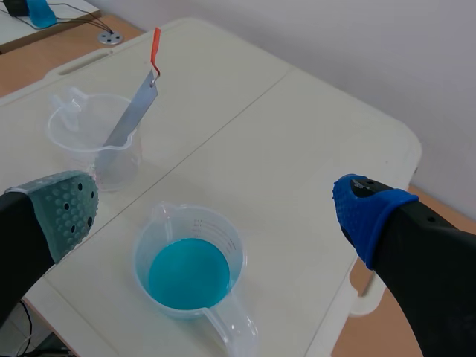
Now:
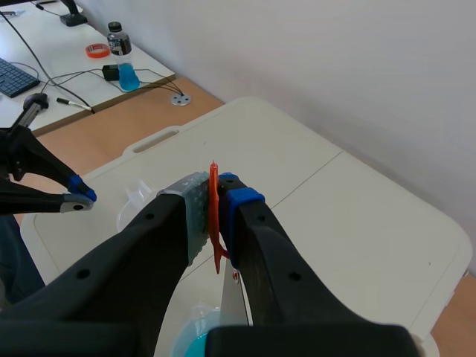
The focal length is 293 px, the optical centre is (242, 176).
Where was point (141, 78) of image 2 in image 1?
[58, 14]
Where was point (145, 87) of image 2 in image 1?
[64, 23]
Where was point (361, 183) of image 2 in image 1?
[316, 96]
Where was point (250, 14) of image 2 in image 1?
out of view
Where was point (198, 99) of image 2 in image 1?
[132, 37]
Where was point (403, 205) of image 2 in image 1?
[357, 114]
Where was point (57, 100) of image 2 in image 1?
out of view
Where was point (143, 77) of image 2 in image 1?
[61, 13]
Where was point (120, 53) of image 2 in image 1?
out of view
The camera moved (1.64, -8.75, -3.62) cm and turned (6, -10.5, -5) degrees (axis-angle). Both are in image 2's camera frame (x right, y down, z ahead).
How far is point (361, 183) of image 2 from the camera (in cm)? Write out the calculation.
Match in image 1: (316, 96)
Lens distortion: small
Corrected for the turn = (316, 96) rotated by (-6, 10.5, 5) degrees = (380, 133)
Shift in y = 133 - 183 = -50 px
Pixels from centre = 133 - 176 = -43 px
Depth = (focal length × move down - pixels from centre × move ahead) / shift = (293 × (-8.75) - (-43) × (-3.62)) / (-50) = (-2563.75 - 155.66) / (-50) = -2719.41 / (-50) = 54.4 cm
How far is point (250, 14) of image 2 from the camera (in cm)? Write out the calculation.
Match in image 1: out of view, so can't triangulate
Depth ≈ 75.8 cm
